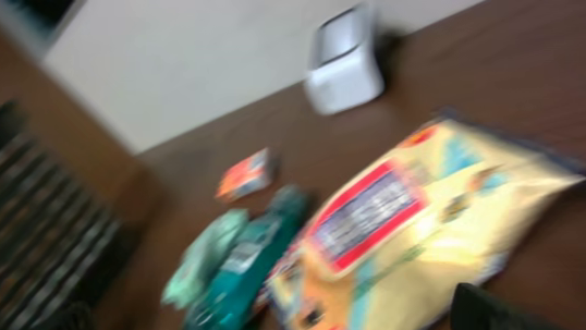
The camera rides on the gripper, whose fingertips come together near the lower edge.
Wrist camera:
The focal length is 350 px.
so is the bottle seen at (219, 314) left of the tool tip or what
Yes
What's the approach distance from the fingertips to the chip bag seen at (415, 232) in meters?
0.134
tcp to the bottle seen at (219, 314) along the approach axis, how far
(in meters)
0.154
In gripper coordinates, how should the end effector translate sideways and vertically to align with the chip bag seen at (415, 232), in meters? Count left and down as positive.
(-0.103, 0.051)
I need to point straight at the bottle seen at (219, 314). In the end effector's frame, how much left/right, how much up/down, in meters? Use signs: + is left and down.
(0.036, 0.142)
